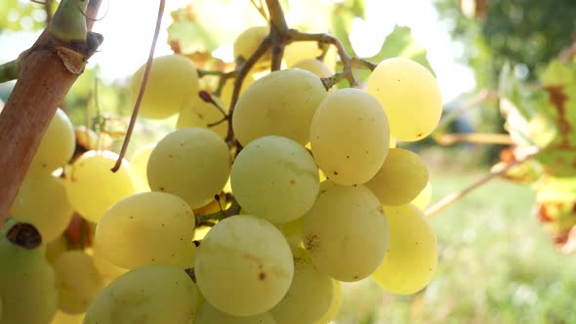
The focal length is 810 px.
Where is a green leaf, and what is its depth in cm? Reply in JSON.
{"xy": [402, 48], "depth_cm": 21.8}
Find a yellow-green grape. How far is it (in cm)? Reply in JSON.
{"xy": [346, 231], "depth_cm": 16.9}
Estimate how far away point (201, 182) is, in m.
0.182
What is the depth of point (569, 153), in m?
0.316
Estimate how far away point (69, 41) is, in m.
0.152
